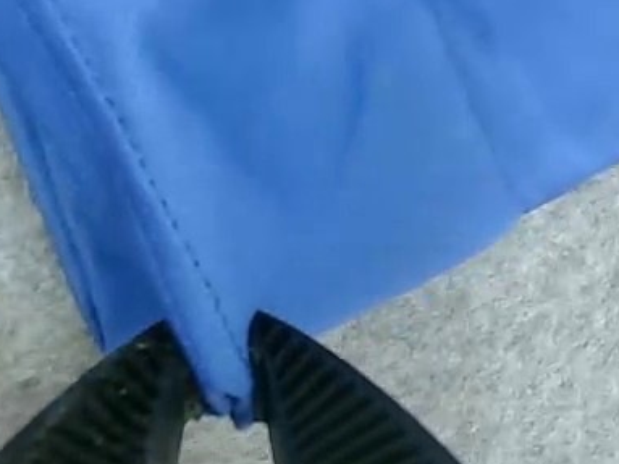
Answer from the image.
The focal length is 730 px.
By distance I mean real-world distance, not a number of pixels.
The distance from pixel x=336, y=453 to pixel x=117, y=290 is 5.9 cm.
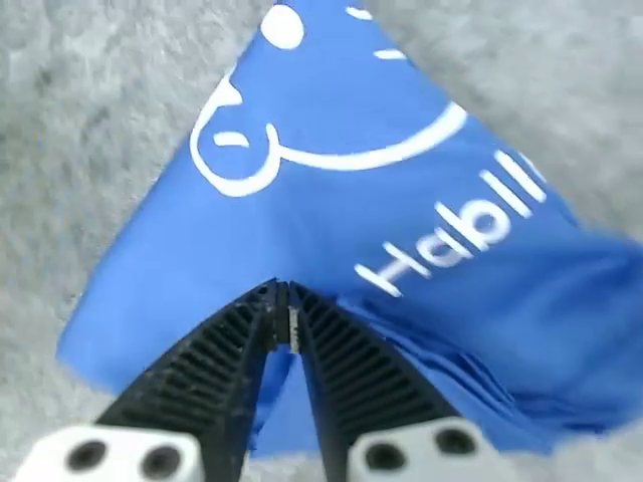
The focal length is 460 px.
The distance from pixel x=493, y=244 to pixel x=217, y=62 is 10.8 cm.
